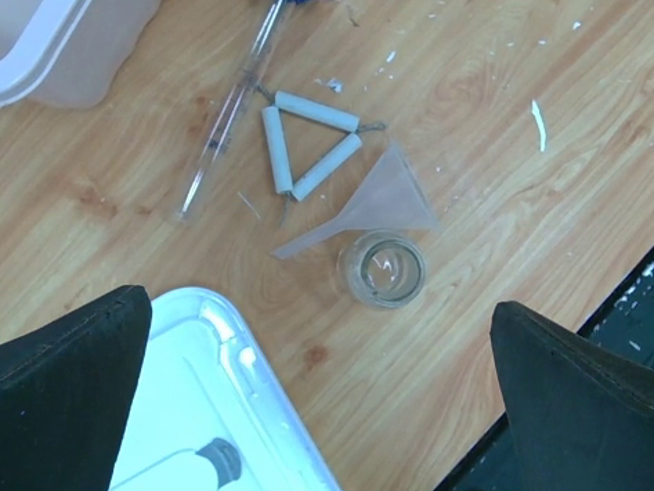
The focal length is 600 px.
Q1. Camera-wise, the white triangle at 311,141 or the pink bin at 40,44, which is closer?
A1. the pink bin

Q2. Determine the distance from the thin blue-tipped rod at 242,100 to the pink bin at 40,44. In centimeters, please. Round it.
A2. approx. 16 centimeters

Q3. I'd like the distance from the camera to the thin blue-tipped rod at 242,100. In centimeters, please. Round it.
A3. approx. 38 centimeters

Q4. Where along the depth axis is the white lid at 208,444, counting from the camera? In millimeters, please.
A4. approx. 373 millimeters

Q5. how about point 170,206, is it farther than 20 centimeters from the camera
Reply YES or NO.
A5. YES

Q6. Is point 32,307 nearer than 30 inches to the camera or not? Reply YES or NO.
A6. YES

